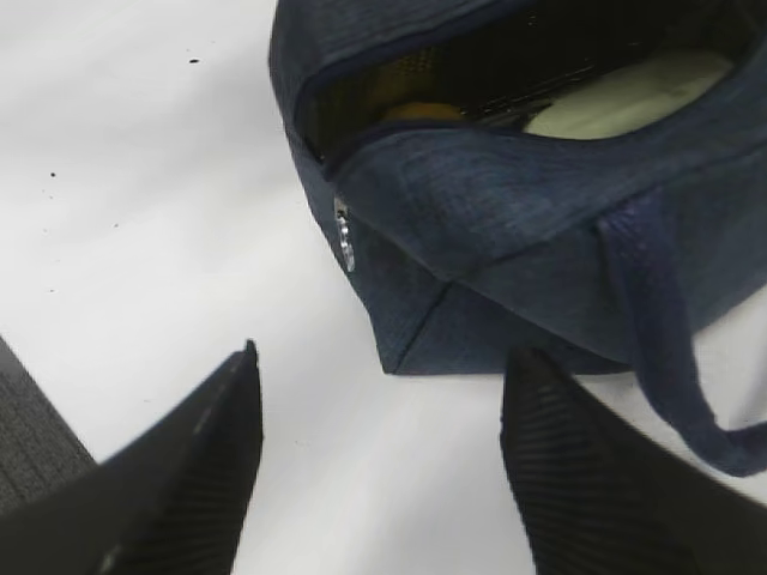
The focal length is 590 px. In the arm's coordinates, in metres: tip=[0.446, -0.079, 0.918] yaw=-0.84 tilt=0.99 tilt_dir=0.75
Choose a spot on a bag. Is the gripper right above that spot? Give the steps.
Bag: pixel (539, 229)
Where the gripper would land: (385, 519)
Offset right in the image ≈ 0.039 m
Offset up in the image ≈ 0.038 m
Image right, in the arm's axes = (cos(yaw), sin(yaw)) = (cos(-0.84), sin(-0.84)) = (0.667, -0.745)
Image up, in the arm's axes = (-sin(yaw), cos(yaw)) = (0.745, 0.667)
Move = offset right × image right + offset up × image up = 0.039 × (0.667, -0.745) + 0.038 × (0.745, 0.667) = (0.054, -0.004) m
Target = tip + move = (0.446, -0.079) + (0.054, -0.004) = (0.500, -0.083) m
Length of the move = √(0.054² + (-0.004)²) = 0.054 m
Lined up (within 0.02 m)? 0.054 ≥ 0.02, so no
